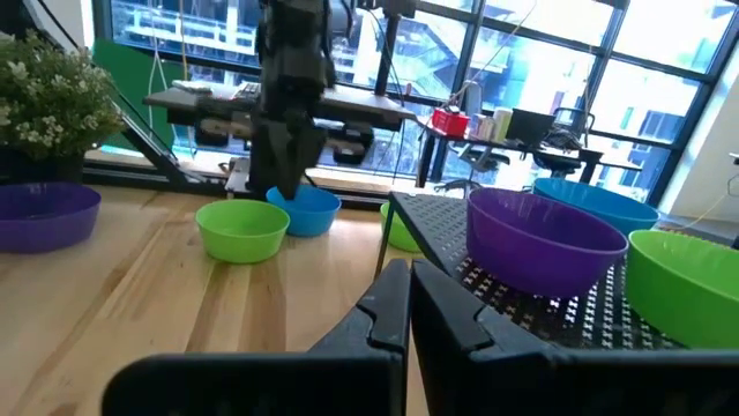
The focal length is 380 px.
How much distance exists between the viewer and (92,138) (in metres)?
0.475

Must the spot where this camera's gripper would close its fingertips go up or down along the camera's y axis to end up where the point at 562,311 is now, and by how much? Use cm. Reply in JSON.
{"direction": "down", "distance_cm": 5.0}

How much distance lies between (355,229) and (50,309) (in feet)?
1.314

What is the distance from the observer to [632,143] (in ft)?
13.227

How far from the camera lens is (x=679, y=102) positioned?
389.7 cm

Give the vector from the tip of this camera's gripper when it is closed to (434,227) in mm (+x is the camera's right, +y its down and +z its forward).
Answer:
(44, -2, 240)

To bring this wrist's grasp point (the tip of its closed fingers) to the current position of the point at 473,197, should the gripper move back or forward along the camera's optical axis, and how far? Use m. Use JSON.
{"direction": "forward", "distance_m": 0.194}

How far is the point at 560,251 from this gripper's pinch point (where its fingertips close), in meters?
0.161

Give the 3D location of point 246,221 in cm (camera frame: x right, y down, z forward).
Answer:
(-19.0, 1.8, 54.8)

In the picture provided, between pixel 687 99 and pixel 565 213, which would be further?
pixel 687 99

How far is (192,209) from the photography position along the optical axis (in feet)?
1.940

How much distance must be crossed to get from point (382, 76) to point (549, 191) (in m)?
1.352

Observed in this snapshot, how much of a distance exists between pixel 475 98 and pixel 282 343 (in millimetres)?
3439

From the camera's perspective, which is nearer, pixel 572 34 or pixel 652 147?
pixel 572 34

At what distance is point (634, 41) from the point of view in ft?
11.798

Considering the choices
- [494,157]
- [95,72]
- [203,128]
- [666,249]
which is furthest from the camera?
[494,157]

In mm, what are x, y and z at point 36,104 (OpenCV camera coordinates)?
(-394, -121, 429)

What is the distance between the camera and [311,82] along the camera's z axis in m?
0.365

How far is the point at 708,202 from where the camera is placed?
407.8cm

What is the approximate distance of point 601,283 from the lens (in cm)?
30.0

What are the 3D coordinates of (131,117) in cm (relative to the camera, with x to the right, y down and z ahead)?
(-40.3, -15.0, 60.9)

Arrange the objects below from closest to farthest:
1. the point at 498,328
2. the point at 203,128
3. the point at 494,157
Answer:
the point at 498,328 < the point at 203,128 < the point at 494,157

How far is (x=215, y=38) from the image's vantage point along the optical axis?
9.831ft

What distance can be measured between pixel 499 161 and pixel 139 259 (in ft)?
11.021

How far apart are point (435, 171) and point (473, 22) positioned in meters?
1.372

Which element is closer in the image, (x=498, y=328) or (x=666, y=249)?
(x=498, y=328)

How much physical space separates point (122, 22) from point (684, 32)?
198.62 inches
